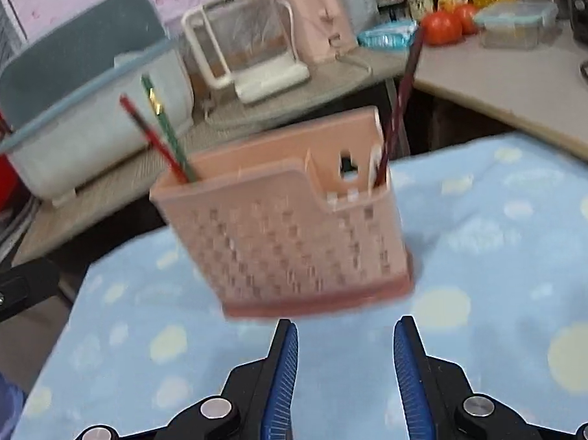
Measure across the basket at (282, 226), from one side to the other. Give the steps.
Physical span ≈ 15.8 cm
Edge pixels: (259, 136), (299, 314)
Span in the image = √((299 - 259)² + (314 - 136)²) = 182 px
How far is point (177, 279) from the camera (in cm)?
45.2
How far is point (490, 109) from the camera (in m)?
0.51
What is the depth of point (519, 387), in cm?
24.0
